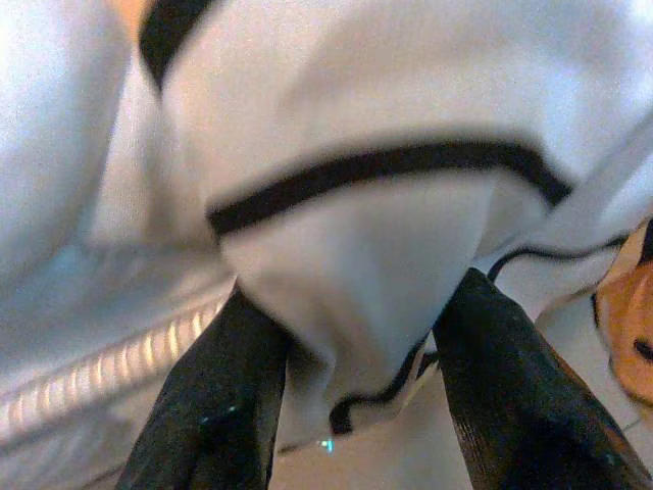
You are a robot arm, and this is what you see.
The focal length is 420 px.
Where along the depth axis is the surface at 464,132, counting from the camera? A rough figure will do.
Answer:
6 cm.
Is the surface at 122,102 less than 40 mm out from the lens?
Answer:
nope
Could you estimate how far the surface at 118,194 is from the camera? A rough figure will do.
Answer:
Depth: 8 cm.
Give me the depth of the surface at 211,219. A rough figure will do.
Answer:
Around 7 cm.
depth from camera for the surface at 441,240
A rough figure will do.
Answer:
Close to 6 cm.
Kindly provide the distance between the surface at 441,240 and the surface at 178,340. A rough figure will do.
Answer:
Close to 8 cm.
